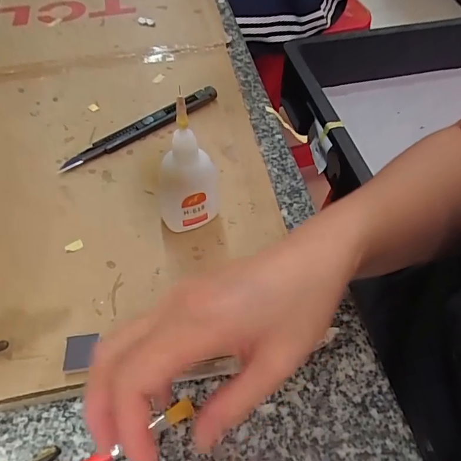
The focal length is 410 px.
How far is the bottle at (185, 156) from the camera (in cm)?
27.9
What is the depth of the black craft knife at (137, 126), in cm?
37.1
